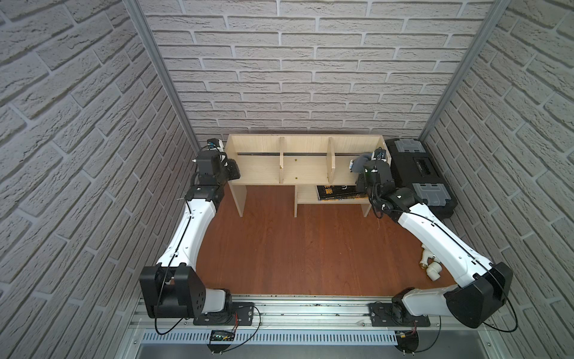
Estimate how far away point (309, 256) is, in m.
0.894
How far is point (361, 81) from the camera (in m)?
0.920
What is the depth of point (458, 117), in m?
0.903
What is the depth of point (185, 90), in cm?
95.0
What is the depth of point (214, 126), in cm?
110.4
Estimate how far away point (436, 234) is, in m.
0.468
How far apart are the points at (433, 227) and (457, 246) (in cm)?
5.5
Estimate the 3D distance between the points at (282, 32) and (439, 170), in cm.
89.2
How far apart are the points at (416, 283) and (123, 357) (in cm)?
103.6
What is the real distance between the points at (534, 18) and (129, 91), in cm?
123.3
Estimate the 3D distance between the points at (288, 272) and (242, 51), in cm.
87.2
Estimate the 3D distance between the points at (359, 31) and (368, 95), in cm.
26.5
